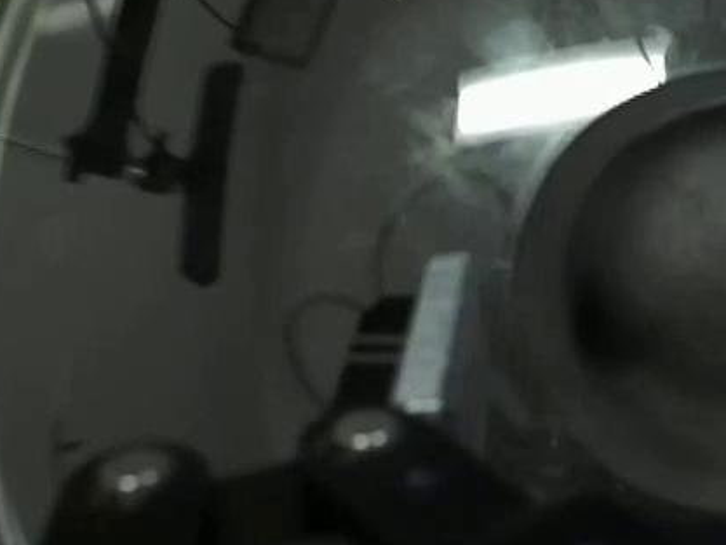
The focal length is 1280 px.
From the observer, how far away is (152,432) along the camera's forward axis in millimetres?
254

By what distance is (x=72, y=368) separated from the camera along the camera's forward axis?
24.7 cm

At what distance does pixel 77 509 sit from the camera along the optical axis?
111 mm

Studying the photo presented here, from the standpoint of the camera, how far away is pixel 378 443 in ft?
0.38

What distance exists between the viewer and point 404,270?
0.820ft

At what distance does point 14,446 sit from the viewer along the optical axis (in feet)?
0.79
